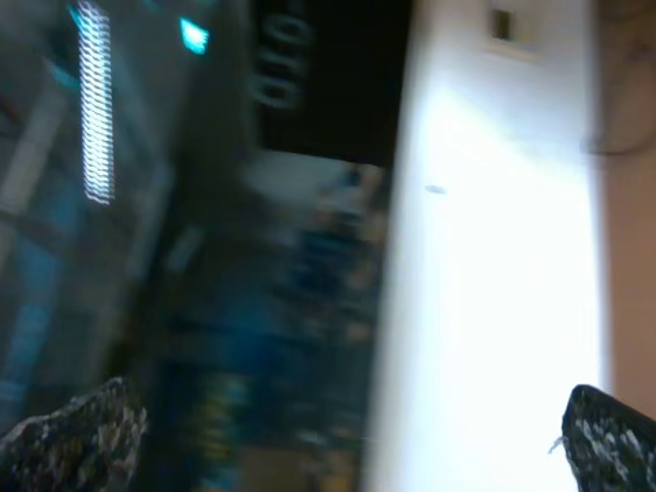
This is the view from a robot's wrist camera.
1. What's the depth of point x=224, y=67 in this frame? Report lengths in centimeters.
422.7 cm or so.
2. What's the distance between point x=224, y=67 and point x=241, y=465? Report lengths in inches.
Approximately 136.4 in.
